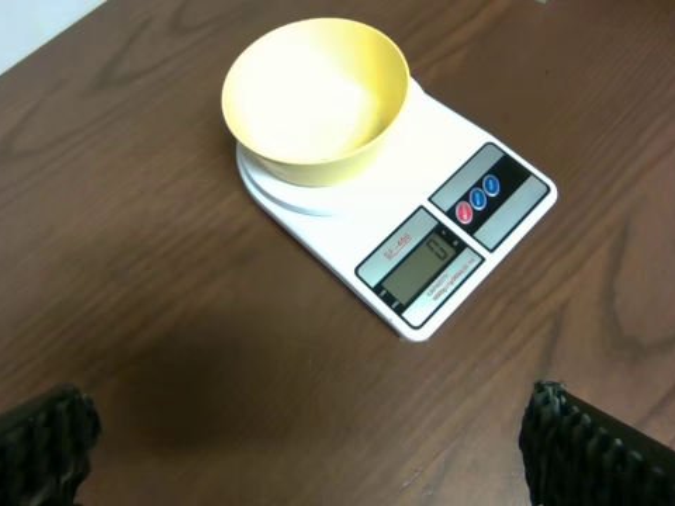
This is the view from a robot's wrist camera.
The point at <570, 37> is how far from the camera, in metres?
Answer:
0.401
The point at <577, 352> is how far from the camera, in metres?
Answer:
0.284
The point at <106, 194> is how far from the camera, in metres?
Answer:
0.362
